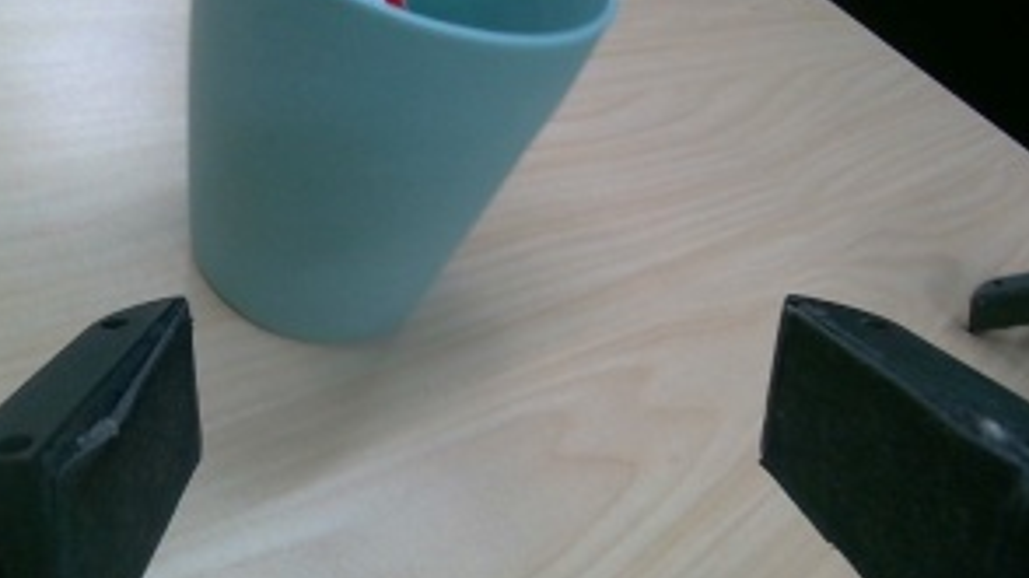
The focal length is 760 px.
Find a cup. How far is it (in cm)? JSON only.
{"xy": [365, 134], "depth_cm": 14.2}
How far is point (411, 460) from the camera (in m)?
0.19
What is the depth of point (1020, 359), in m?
0.31
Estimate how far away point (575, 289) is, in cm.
24.9
